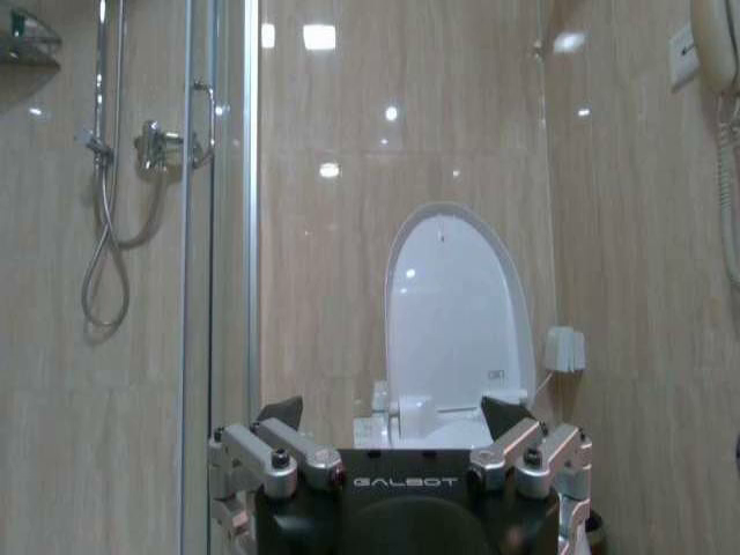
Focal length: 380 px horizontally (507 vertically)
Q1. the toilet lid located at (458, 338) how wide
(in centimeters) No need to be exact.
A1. 38 centimeters

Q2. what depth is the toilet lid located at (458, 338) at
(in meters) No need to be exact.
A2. 1.04 meters

